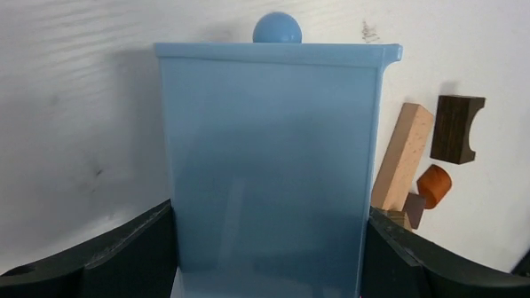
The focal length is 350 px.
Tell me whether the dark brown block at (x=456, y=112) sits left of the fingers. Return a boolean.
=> False
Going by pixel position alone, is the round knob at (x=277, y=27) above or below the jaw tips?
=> The round knob at (x=277, y=27) appears above the jaw tips in the camera image.
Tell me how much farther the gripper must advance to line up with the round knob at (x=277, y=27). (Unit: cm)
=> Approximately 2.9 centimetres.
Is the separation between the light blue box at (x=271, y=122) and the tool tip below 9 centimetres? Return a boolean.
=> True
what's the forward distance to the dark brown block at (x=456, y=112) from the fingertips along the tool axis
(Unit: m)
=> 0.152 metres or so.
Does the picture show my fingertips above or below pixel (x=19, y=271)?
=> In the picture, the fingertips are above pixel (x=19, y=271).
